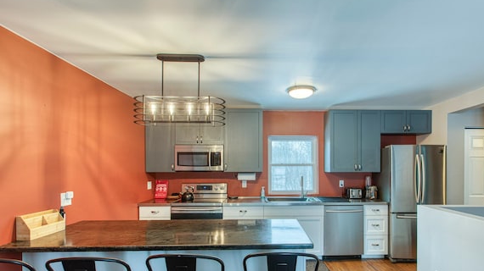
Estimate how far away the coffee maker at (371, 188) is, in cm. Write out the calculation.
Edges: (370, 175), (370, 199)
Actual size ≈ 38.9 cm
Size in the image = 199 - 175 = 24 px
Focal length ≈ 250 px
Distance = focal length · actual size / size in the image = 250 · 38.9 / 24 = 405.2 cm
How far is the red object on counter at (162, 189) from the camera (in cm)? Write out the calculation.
Edges: (161, 179), (161, 199)
Actual size ≈ 31.5 cm
Size in the image = 199 - 179 = 20 px
Distance = focal length · actual size / size in the image = 250 · 31.5 / 20 = 393.8 cm
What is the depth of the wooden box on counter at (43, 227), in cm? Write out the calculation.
Edges: (15, 229), (65, 220)
Actual size ≈ 37.3 cm
Size in the image = √((65 - 15)² + (229 - 220)²) = 51 px
Distance = focal length · actual size / size in the image = 250 · 37.3 / 51 = 182.8 cm
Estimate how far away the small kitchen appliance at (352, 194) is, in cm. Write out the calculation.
Edges: (344, 193), (363, 193)
Actual size ≈ 31.4 cm
Size in the image = 363 - 344 = 19 px
Distance = focal length · actual size / size in the image = 250 · 31.4 / 19 = 413.2 cm
